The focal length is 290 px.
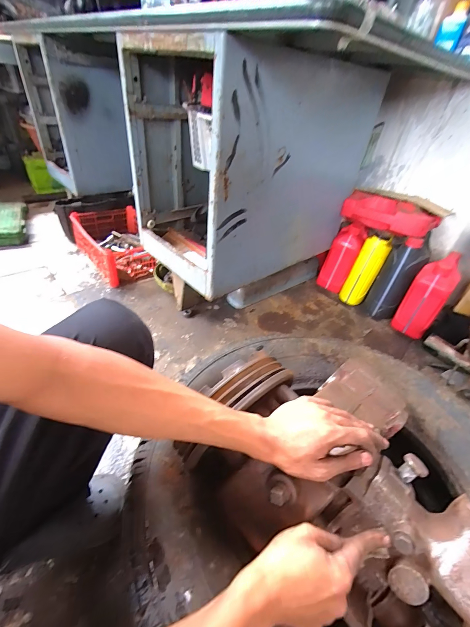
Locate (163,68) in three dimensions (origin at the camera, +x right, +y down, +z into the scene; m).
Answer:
(-0.198, -0.675, 0.804)

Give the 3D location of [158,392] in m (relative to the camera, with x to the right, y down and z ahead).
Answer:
(-0.079, 0.082, 0.303)

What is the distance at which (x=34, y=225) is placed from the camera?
1411mm

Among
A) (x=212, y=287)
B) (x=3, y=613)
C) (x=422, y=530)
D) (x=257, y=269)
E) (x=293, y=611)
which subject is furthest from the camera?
(x=257, y=269)

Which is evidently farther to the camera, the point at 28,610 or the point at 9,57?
the point at 9,57

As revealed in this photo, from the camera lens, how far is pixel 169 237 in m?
1.04

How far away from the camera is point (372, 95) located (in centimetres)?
84.1

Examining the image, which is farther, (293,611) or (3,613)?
(3,613)

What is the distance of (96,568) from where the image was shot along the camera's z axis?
1.612ft

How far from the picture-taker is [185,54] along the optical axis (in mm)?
589

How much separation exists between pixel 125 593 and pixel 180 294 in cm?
73.2

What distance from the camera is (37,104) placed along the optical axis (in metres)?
1.43

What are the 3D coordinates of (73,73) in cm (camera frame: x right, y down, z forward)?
(-64.1, -95.3, 115.9)

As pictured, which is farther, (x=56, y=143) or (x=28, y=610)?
(x=56, y=143)

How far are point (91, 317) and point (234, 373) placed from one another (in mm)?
203

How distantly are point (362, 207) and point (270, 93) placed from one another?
552mm

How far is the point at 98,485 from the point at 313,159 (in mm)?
948

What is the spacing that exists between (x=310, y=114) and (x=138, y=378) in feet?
2.59

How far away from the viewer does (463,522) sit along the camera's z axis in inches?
13.53

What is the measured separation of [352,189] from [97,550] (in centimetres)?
120.8

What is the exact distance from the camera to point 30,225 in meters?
1.38

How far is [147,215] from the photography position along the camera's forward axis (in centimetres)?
96.5

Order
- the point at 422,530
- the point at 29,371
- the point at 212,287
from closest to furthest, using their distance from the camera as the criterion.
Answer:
the point at 29,371 < the point at 422,530 < the point at 212,287
